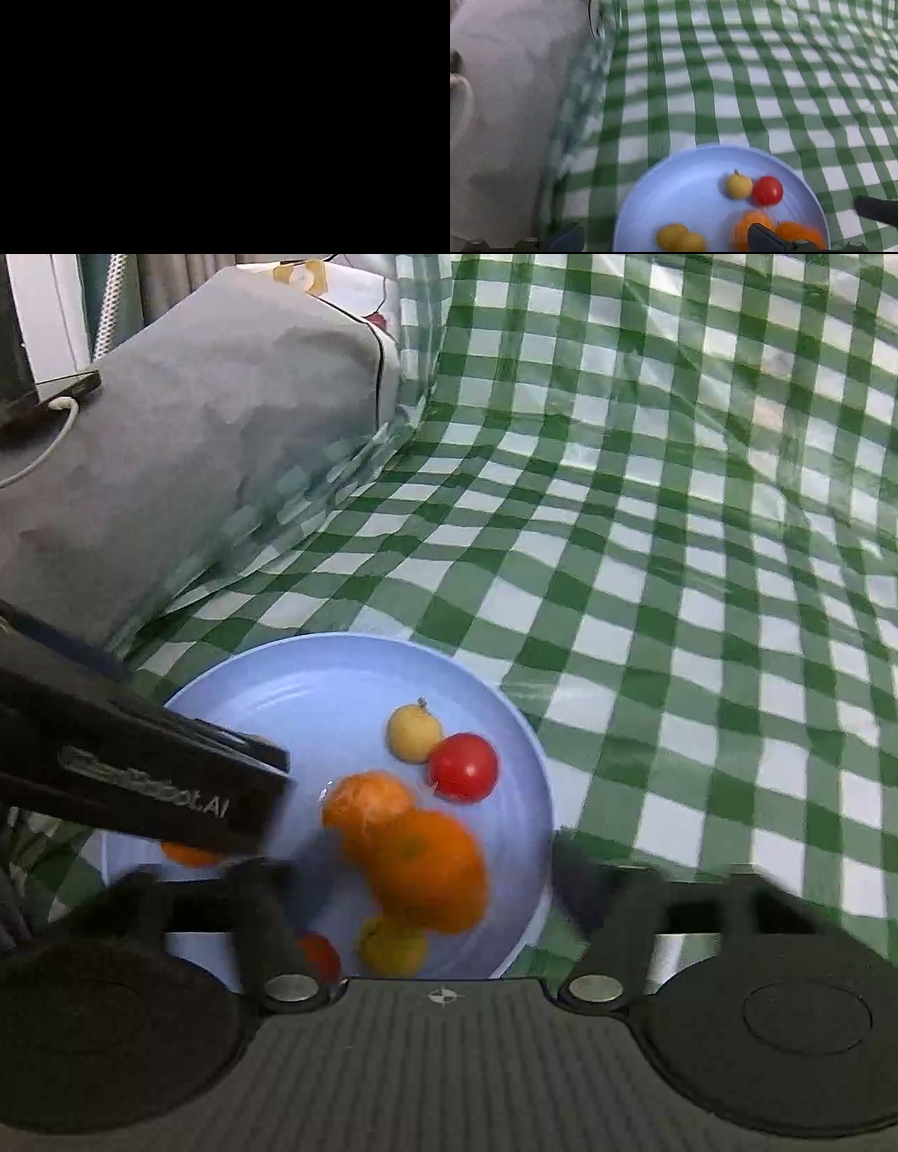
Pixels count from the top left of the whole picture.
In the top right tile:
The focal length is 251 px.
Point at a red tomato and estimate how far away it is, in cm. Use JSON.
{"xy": [767, 191], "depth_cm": 22.3}
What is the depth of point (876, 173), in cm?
24.4
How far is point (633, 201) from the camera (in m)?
0.224
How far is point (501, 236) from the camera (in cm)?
16.3
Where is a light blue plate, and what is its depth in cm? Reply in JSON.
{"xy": [675, 182], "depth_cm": 24.5}
